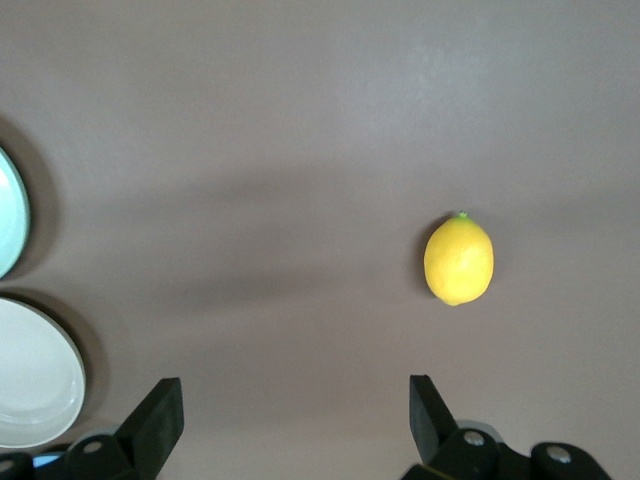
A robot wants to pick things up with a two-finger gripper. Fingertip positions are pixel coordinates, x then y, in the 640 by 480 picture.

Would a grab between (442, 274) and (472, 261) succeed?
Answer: No

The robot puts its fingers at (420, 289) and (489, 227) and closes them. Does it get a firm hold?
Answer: Yes

